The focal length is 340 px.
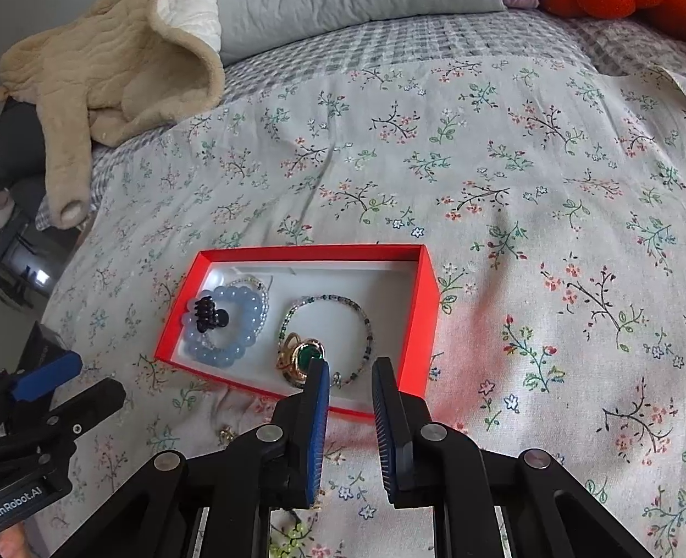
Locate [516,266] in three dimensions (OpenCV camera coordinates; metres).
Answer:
(0.114, -0.008, 0.203)

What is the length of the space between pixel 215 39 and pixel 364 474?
71.5cm

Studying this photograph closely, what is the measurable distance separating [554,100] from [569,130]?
0.04 m

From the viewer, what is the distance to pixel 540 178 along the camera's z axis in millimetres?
249

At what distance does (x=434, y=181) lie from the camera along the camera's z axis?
28.3cm

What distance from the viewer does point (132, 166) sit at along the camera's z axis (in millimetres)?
541

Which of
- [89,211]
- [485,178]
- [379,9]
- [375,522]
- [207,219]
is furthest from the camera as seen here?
[89,211]

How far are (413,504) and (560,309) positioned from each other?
174mm

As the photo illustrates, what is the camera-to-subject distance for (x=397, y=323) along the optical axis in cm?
17.6

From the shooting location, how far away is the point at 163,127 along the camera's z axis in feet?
1.73

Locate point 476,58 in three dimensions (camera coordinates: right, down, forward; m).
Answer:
(0.155, -0.260, 0.314)

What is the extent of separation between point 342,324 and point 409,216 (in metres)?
0.11

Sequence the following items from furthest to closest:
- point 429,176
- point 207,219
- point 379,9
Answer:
point 379,9 > point 207,219 > point 429,176

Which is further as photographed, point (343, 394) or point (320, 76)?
point (320, 76)

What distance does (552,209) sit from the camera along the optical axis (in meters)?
0.22

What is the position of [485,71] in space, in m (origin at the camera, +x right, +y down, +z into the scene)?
(0.156, -0.231, 0.302)

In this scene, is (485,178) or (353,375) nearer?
(353,375)

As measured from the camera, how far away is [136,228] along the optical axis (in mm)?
431

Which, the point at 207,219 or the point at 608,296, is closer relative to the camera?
the point at 608,296

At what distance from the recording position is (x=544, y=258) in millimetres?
199

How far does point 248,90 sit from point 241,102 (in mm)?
48

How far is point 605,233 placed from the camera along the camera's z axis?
19.0 cm

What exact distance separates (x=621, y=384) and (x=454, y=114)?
0.963 ft
